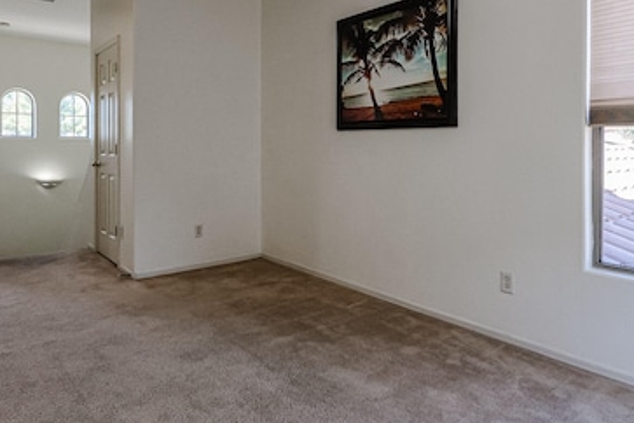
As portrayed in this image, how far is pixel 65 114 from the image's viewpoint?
300 inches

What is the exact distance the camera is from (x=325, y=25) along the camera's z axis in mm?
3757

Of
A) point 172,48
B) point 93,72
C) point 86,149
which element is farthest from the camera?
point 86,149

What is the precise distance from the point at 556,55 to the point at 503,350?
161 cm

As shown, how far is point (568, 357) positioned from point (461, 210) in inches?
36.9

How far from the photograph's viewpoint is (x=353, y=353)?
266cm

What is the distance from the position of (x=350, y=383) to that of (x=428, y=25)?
2161mm

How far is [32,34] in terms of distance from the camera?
22.0ft

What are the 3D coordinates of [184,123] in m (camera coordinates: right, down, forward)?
(-1.17, -0.80, 4.14)

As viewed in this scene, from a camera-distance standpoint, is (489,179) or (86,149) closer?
(489,179)

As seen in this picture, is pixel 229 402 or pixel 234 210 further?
pixel 234 210

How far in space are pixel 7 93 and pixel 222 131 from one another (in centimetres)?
474

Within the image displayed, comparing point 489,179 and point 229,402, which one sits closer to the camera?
point 229,402

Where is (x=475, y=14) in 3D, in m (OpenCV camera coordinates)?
(0.96, -1.18, 2.64)

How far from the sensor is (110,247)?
15.1 ft

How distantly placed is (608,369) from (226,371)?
1.86 metres

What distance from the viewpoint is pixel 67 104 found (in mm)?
7620

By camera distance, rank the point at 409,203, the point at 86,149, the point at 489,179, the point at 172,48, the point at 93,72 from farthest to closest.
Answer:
the point at 86,149, the point at 93,72, the point at 172,48, the point at 409,203, the point at 489,179

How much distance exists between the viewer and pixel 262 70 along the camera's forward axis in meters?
4.53

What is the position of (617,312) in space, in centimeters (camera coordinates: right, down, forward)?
(144, 47, 227)

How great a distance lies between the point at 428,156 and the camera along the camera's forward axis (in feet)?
10.0

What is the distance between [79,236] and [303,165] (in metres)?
3.32

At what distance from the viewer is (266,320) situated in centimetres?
316
